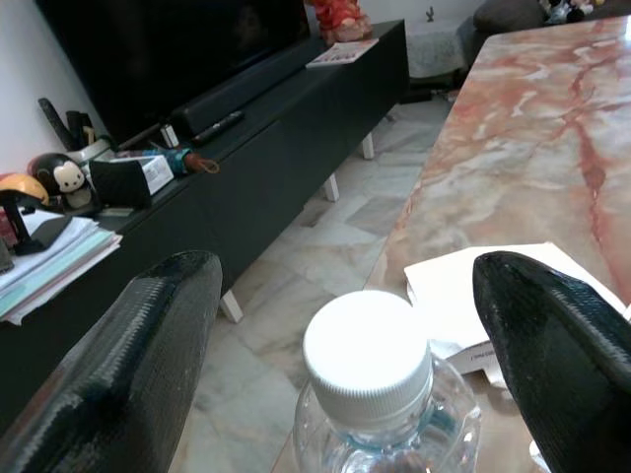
will need to grip the white screw cap, how wide is it
Give it in cm.
Answer:
2.6
Along the viewing direction, how far away is the white screw cap (cm)?
Answer:
8.6
If I'm looking through this camera, how far away is the white-capped bottle (cm)?
Answer:
8.1
